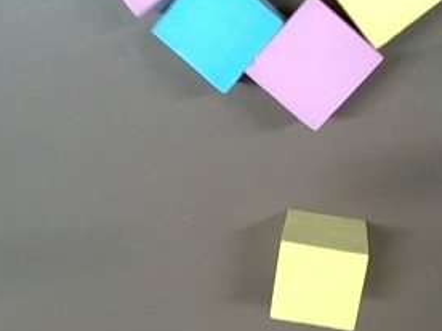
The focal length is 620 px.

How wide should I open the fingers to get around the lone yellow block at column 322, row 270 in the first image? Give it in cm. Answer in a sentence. The lone yellow block at column 322, row 270 in the first image has a width of 6.2 centimetres.
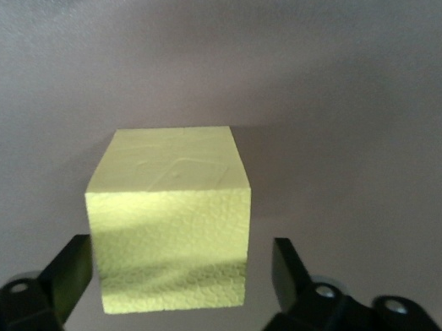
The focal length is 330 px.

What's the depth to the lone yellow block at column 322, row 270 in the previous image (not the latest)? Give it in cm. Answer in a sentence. The camera sees the lone yellow block at column 322, row 270 in the previous image (not the latest) at a depth of 42.3 centimetres.
